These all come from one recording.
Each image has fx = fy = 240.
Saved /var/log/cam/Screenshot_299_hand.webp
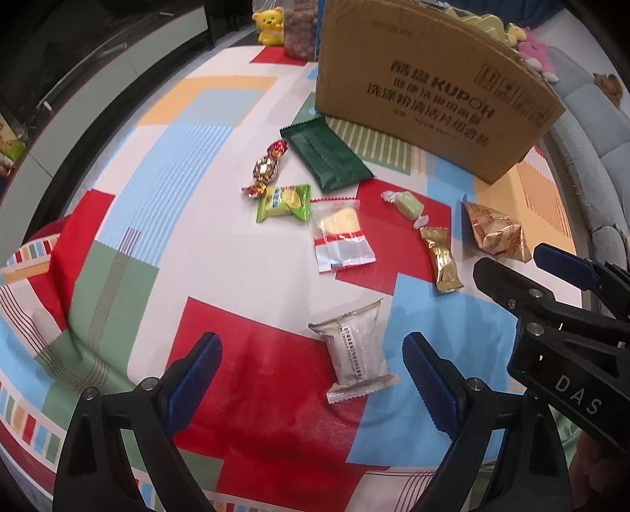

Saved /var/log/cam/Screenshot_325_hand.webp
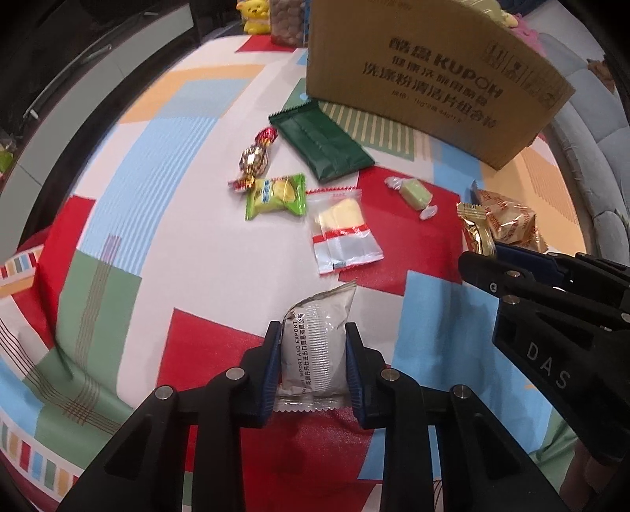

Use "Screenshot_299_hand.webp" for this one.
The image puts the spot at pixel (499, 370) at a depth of 162 millimetres.
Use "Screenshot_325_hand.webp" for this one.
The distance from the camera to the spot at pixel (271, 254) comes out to 162 millimetres.
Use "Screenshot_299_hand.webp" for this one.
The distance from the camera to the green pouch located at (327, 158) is 206 millimetres.
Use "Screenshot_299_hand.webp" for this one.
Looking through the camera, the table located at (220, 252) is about 184 millimetres away.
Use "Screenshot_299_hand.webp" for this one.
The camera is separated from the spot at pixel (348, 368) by 138 millimetres.
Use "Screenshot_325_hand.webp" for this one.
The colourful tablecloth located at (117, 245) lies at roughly 158 millimetres from the camera.
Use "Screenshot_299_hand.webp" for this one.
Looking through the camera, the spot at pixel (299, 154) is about 208 millimetres away.
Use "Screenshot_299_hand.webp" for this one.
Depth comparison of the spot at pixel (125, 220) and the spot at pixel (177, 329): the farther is the spot at pixel (125, 220).
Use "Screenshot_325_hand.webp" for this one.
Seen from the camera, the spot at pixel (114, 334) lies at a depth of 138 millimetres.
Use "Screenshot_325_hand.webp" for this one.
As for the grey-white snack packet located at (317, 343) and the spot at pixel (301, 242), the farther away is the spot at pixel (301, 242).
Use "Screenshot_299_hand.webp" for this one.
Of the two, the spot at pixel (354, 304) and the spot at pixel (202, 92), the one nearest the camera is the spot at pixel (354, 304).
